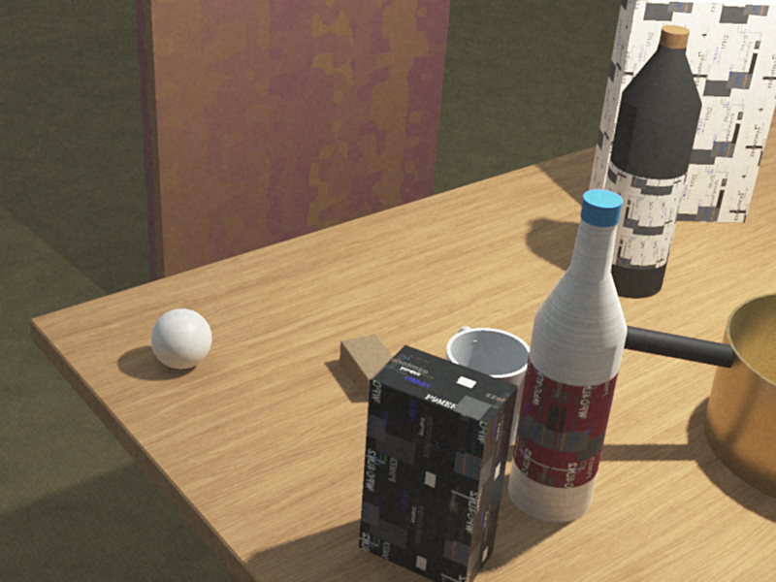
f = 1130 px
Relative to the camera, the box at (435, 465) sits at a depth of 34.2 inches.
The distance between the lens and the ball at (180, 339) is 44.0 inches.
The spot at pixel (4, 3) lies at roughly 156.9 inches from the camera.
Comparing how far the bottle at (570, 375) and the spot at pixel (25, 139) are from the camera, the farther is the spot at pixel (25, 139).
